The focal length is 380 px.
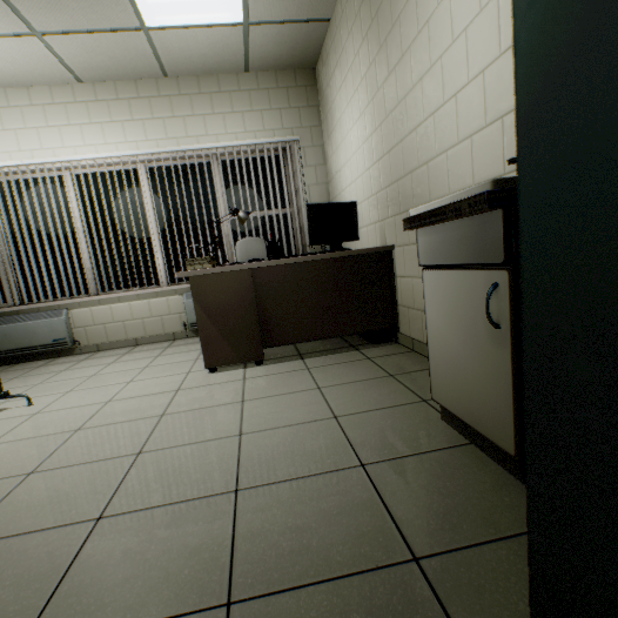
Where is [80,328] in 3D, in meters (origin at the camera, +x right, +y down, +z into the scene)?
(-3.05, 0.28, 5.01)

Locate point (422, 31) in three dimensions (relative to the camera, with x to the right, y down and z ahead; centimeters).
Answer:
(68, -166, 235)

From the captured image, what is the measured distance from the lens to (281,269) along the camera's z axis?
3.20 m

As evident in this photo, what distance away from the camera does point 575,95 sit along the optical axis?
1.55 ft

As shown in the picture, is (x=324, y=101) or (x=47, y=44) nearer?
(x=47, y=44)

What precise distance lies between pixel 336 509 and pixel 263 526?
245 millimetres

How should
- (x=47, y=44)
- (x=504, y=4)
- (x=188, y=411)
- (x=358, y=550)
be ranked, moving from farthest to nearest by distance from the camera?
1. (x=47, y=44)
2. (x=188, y=411)
3. (x=504, y=4)
4. (x=358, y=550)

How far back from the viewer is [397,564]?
968 mm

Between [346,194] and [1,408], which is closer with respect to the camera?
[1,408]

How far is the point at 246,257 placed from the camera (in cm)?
449

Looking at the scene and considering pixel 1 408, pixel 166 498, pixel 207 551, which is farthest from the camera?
pixel 1 408

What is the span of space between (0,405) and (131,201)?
3.06 m

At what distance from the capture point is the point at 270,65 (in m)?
4.89

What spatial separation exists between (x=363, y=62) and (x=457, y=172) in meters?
1.86

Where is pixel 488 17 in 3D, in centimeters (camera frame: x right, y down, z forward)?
(81, -131, 177)

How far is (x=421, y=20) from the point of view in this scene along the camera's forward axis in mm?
2351

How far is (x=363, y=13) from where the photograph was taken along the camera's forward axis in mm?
3236

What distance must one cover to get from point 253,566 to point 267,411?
1.15 m

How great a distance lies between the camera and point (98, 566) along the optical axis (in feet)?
3.59

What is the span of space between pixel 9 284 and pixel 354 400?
16.6 ft

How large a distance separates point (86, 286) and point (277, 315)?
3.37 metres

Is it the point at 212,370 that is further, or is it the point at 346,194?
the point at 346,194

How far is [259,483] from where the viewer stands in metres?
1.43
